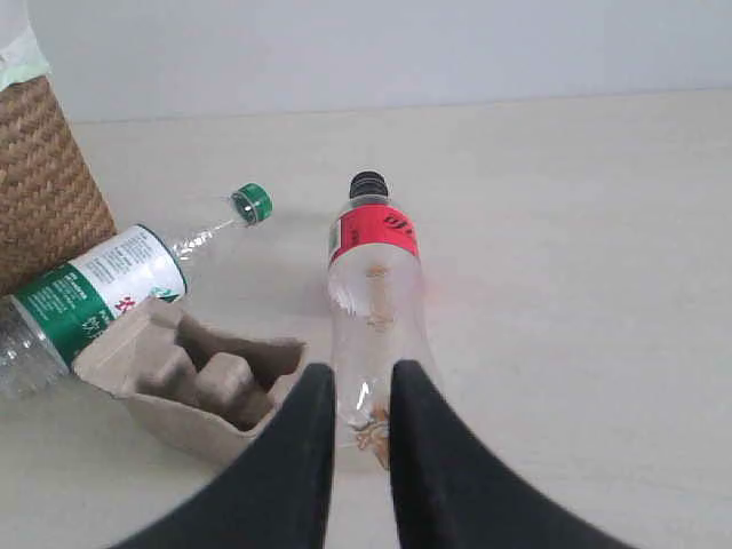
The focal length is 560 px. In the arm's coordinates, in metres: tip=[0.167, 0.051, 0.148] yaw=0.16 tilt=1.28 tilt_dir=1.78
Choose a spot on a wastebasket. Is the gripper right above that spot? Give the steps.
Wastebasket: at (34, 172)
Going straight down, the gripper lands: below the picture
Offset right in the picture ≈ -0.238 m
Offset up in the picture ≈ 0.271 m
Picture right, in the arm's axes = (cos(yaw), sin(yaw)) = (cos(0.16), sin(0.16)) = (0.987, 0.159)
Picture up, in the arm's axes = (-sin(yaw), cos(yaw)) = (-0.159, 0.987)
Move = offset right × picture right + offset up × picture up = -0.238 × (0.987, 0.159) + 0.271 × (-0.159, 0.987) = (-0.278, 0.230) m
Goal = tip + move = (0.167, 0.051) + (-0.278, 0.230) = (-0.111, 0.281) m
Length of the move = √((-0.278)² + 0.230²) = 0.361 m
Lined up (within 0.02 m)? 0.361 ≥ 0.02, so no
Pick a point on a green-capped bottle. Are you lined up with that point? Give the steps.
Green-capped bottle: at (97, 287)
Going straight down, the gripper lands: below the picture
Offset right in the picture ≈ -0.187 m
Offset up in the picture ≈ 0.198 m
Picture right, in the arm's axes = (cos(yaw), sin(yaw)) = (cos(0.16), sin(0.16)) = (0.987, 0.159)
Picture up, in the arm's axes = (-sin(yaw), cos(yaw)) = (-0.159, 0.987)
Move = offset right × picture right + offset up × picture up = -0.187 × (0.987, 0.159) + 0.198 × (-0.159, 0.987) = (-0.216, 0.166) m
Goal = tip + move = (0.167, 0.051) + (-0.216, 0.166) = (-0.049, 0.217) m
Length of the move = √((-0.216)² + 0.166²) = 0.272 m
Lined up (within 0.02 m)? 0.272 ≥ 0.02, so no
